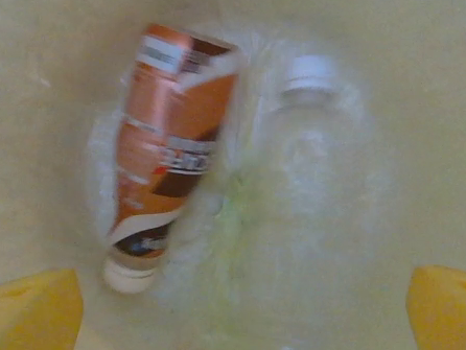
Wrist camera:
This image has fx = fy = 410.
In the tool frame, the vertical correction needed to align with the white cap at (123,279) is 121 millimeters down.
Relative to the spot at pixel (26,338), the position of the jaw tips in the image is higher.
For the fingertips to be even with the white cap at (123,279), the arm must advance 120 millimeters.
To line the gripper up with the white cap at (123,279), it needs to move 72 millimeters left.
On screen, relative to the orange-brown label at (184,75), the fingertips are lower.
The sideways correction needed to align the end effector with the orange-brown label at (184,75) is 29 millimeters left.
